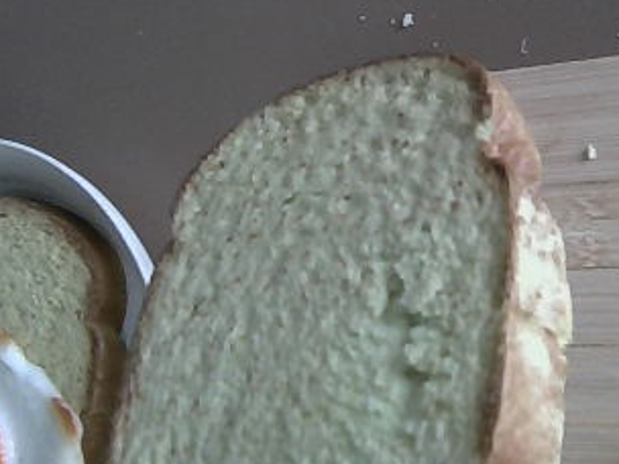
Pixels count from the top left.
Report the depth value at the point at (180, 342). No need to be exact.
201 millimetres
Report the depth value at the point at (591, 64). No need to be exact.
274 millimetres
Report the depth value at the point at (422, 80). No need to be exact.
184 millimetres
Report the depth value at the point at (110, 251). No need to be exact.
363 millimetres
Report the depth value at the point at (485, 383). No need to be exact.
151 millimetres
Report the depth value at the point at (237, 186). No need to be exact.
208 millimetres
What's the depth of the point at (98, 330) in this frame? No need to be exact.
355 millimetres
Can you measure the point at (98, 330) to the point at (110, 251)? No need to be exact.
30 millimetres
